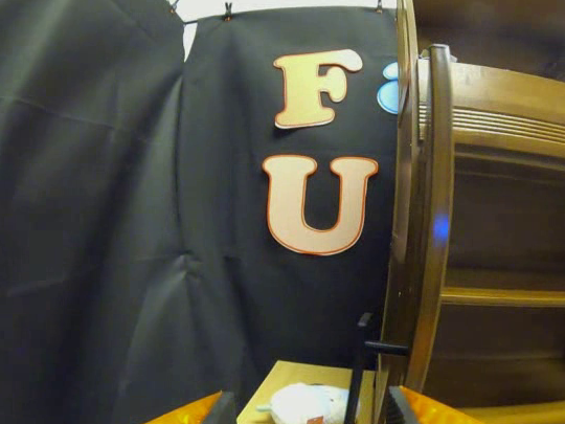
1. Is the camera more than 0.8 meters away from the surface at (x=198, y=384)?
yes
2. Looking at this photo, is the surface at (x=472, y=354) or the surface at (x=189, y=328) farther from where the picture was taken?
the surface at (x=189, y=328)
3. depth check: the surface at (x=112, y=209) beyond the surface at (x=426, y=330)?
yes
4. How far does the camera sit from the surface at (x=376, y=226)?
about 0.936 meters
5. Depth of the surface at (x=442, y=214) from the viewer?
about 0.163 meters
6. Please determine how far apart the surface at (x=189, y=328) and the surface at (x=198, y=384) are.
about 0.234 meters
